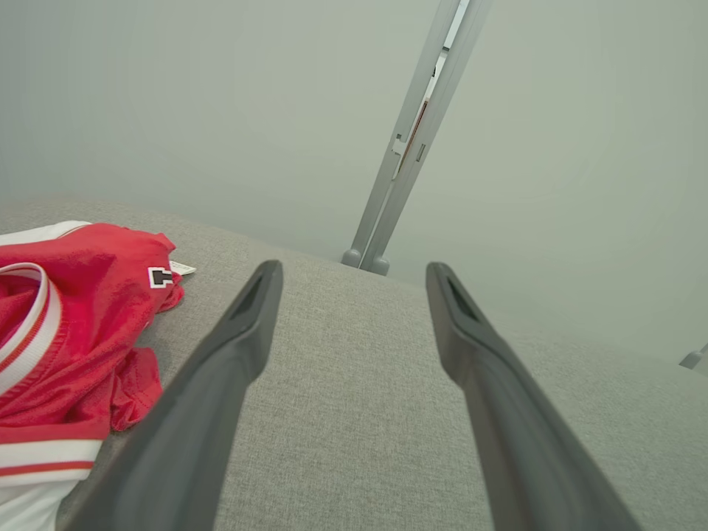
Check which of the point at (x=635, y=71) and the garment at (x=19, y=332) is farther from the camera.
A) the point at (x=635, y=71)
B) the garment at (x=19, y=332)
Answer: A
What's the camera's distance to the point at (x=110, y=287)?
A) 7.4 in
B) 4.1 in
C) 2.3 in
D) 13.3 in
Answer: A
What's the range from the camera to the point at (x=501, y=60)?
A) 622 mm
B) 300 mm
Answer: A
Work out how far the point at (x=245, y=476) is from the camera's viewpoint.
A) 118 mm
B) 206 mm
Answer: B
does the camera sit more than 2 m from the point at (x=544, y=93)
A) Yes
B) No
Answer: B
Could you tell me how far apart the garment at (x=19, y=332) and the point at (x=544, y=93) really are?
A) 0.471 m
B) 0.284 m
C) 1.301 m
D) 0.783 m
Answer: D
